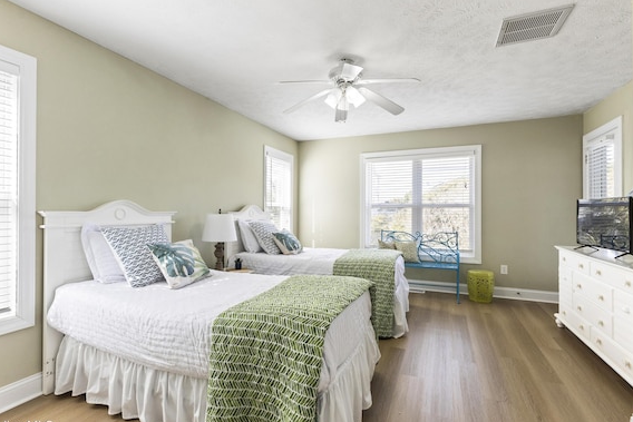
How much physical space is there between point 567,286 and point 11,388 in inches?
180

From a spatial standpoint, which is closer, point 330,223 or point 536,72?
point 536,72

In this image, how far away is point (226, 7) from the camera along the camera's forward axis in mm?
2062

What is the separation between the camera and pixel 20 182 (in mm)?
2065

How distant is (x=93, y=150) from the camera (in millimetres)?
2498

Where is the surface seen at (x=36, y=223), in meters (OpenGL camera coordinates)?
(-1.85, -0.08, -2.15)

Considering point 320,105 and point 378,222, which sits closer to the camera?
point 320,105

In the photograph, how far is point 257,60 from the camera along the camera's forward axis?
9.15 feet

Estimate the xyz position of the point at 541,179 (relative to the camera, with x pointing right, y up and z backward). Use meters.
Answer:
(3.05, 0.43, -4.59)

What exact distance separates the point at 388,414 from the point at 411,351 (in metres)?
1.02

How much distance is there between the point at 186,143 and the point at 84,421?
8.03 feet

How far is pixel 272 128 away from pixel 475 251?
350 cm

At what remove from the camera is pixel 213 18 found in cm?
218

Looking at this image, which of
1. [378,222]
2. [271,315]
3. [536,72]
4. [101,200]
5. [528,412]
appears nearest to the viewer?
[271,315]

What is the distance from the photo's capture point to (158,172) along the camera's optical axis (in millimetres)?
3083

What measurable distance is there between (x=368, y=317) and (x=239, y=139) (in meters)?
2.91

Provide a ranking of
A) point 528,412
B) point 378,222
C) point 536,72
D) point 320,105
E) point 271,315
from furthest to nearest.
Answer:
point 378,222
point 320,105
point 536,72
point 528,412
point 271,315

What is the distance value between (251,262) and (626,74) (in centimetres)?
409

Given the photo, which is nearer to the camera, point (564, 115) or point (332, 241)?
point (564, 115)

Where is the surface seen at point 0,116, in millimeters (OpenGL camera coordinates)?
(-1947, 583, -2002)

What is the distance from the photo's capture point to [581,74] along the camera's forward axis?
10.2ft

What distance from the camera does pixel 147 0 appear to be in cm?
199

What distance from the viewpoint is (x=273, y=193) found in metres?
5.15
